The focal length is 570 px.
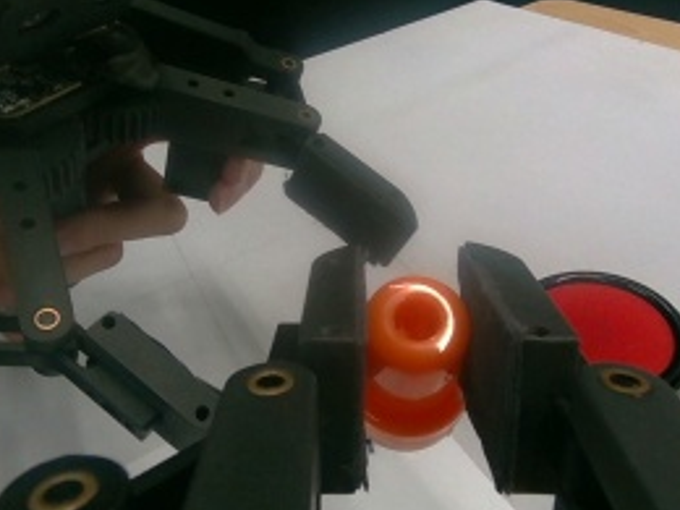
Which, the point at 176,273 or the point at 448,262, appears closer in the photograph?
the point at 448,262

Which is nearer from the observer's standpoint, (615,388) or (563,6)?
(615,388)

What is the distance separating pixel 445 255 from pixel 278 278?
0.085 metres

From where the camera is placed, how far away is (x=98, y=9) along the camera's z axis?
130 millimetres

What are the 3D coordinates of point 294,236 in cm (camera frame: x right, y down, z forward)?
(-2.5, -1.0, 31.7)

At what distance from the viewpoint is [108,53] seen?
142 mm

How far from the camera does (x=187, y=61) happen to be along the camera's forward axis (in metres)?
0.166

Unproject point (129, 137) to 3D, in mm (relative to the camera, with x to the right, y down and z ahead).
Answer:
(-56, -32, 155)

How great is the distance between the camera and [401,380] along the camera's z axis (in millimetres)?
91

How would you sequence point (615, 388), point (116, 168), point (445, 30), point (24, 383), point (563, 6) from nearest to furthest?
1. point (615, 388)
2. point (116, 168)
3. point (24, 383)
4. point (445, 30)
5. point (563, 6)

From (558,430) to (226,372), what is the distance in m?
0.192

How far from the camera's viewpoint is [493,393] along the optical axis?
0.263 ft

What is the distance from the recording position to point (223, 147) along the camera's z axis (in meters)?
0.160

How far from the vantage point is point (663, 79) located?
1.261 feet

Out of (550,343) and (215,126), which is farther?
(215,126)

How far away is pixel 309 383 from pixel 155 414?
0.186 feet

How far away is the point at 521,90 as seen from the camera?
408mm

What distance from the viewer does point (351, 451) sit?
7.6 centimetres

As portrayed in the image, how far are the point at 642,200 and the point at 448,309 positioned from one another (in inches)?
9.45

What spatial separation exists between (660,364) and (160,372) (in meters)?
0.168

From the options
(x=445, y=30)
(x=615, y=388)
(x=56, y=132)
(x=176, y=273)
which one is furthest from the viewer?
(x=445, y=30)

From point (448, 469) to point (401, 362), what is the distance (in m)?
0.119

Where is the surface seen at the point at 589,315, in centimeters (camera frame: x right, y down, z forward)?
(9.7, 2.3, 21.6)
